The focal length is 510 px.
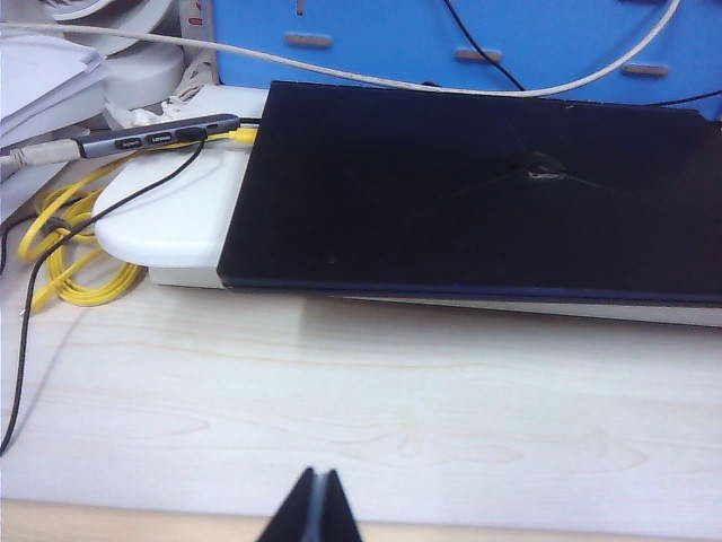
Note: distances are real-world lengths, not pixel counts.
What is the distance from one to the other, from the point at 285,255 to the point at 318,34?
0.277m

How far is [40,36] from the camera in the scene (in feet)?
1.462

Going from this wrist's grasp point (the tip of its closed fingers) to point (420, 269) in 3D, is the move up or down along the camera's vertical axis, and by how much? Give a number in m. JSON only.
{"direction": "up", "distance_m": 0.039}

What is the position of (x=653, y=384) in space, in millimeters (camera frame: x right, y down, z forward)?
(161, 64, 292)

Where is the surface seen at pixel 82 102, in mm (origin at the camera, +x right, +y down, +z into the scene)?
(-219, -130, 392)

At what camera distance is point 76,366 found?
0.267 meters

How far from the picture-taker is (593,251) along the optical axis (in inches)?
9.96

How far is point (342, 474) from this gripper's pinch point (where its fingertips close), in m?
0.149

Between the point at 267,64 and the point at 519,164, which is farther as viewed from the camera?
the point at 267,64

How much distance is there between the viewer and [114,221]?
277mm

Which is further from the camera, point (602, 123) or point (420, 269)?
point (602, 123)

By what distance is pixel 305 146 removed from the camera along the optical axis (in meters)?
0.319

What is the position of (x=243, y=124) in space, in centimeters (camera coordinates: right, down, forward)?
(-8.9, -10.3, 35.8)

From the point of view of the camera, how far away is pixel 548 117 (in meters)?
0.384

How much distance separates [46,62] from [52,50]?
30 mm

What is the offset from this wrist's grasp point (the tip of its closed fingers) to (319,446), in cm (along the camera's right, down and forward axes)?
(-1.5, 4.5, 14.9)

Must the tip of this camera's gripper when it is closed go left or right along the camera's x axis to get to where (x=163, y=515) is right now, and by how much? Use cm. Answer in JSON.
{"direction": "left", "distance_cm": 7.0}

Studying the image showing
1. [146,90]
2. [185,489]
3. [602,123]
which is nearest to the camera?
[185,489]

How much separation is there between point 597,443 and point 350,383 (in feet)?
0.422

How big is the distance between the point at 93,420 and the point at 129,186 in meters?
0.132

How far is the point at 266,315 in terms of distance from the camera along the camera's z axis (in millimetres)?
304

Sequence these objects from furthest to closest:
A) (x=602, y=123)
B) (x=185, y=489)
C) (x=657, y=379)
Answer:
(x=602, y=123)
(x=657, y=379)
(x=185, y=489)

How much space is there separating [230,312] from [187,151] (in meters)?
0.113

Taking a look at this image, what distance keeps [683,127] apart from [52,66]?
48.3 cm

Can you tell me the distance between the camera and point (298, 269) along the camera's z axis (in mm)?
227

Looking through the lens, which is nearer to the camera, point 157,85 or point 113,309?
point 113,309

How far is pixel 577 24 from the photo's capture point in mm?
437
